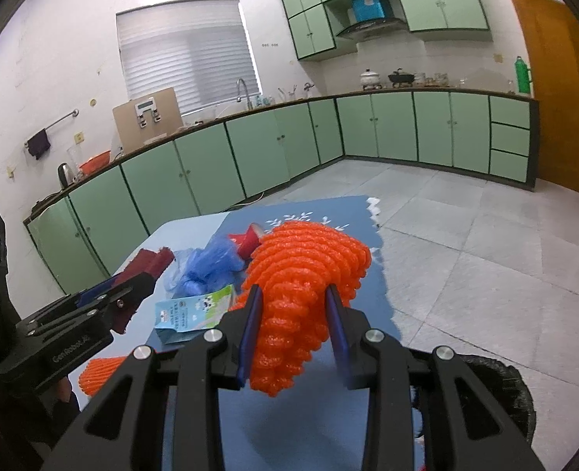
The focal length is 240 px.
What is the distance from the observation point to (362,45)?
2.07 meters

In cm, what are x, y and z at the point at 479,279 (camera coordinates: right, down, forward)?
(81.5, 19.1, 76.6)

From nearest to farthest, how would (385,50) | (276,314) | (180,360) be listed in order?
(180,360) → (276,314) → (385,50)

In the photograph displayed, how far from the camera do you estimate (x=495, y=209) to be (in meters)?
1.12

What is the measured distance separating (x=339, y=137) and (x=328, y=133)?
196 mm

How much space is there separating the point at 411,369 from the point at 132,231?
5.918 ft

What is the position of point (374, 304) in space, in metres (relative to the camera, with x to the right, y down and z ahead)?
(0.095, 0.077, 0.247)

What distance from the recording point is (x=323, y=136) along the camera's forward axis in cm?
236.1

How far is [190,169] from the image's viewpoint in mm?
1627

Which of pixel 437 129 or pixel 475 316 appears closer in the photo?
pixel 475 316

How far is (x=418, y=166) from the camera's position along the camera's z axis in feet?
6.51

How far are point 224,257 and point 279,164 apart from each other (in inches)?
75.97

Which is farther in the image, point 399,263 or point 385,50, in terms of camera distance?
point 385,50

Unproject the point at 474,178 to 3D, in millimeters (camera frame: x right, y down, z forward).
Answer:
(1572, -479, 1529)

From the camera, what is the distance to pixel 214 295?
11.15 inches

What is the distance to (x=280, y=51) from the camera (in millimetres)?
2243

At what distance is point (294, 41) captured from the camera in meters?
2.27

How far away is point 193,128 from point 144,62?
1021mm

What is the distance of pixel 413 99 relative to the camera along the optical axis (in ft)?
5.42

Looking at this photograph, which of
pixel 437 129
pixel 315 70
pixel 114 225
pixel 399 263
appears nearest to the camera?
pixel 399 263

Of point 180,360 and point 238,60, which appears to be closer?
point 180,360

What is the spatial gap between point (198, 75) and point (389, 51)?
207.3cm

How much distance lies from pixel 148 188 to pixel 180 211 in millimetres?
314
